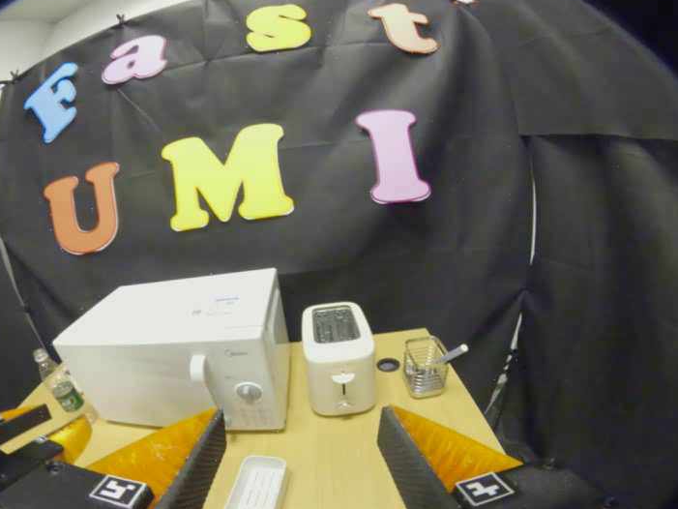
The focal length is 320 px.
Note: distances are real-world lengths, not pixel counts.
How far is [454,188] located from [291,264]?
0.556 metres

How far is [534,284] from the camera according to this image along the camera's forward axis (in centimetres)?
94.0

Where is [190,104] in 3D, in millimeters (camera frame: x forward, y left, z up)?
(762, 419, 540)

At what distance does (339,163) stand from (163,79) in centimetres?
64.8

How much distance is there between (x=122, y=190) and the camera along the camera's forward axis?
30.18 inches

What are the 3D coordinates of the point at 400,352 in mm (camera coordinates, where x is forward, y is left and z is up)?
(736, -162, -273)

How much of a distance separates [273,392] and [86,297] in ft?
2.711

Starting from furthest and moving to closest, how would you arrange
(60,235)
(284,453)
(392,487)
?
(60,235) → (284,453) → (392,487)

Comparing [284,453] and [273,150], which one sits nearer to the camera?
[284,453]

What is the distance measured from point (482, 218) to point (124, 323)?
996 millimetres

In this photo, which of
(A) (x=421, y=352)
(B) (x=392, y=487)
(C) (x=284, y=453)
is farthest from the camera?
(A) (x=421, y=352)

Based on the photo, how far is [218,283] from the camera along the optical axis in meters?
0.625

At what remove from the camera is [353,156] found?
845mm

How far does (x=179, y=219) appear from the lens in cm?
82.5

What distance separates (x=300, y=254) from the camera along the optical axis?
87.3 centimetres

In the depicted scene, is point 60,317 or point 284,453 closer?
point 284,453

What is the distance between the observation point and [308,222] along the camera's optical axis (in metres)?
0.866

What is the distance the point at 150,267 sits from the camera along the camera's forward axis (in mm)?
828

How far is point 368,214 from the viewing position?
0.866m

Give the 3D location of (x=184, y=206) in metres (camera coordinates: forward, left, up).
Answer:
(0.822, 0.444, 0.172)

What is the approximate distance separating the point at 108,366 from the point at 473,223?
40.30 inches

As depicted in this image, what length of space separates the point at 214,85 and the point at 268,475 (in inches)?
43.19

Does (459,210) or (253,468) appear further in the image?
(459,210)
